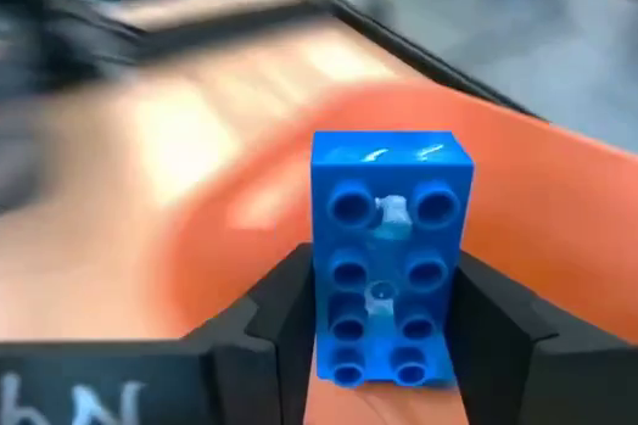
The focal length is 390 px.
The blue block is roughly 3.1 centimetres across.
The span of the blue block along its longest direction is 6.3 centimetres.
